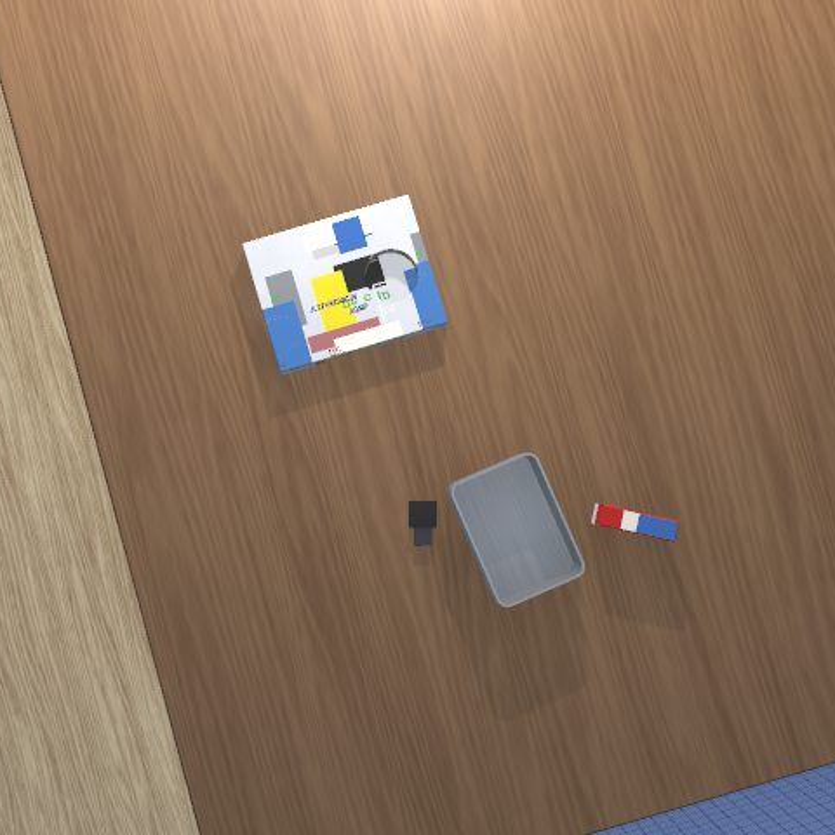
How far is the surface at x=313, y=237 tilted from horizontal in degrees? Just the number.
0

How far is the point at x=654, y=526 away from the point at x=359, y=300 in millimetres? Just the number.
246

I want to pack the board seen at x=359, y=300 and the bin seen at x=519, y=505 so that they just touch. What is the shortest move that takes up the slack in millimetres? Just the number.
100

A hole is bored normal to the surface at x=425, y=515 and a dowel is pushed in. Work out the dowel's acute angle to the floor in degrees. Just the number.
90

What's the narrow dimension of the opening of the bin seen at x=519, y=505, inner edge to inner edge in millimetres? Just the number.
58

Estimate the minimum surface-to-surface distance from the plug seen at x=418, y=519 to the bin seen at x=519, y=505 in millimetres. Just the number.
9

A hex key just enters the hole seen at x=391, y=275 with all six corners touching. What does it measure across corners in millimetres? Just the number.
36

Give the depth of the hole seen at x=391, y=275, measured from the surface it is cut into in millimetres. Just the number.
12

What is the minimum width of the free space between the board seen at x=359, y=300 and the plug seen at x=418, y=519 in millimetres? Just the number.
107

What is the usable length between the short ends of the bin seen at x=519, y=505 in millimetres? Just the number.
84

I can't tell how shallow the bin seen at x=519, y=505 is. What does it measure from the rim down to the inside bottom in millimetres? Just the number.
30

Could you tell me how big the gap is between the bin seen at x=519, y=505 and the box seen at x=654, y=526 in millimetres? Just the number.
20

